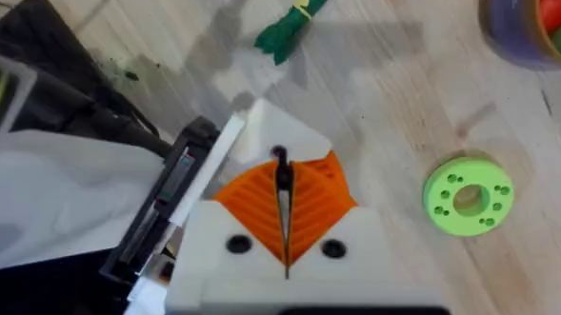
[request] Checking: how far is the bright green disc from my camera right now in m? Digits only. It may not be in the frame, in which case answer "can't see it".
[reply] 0.39
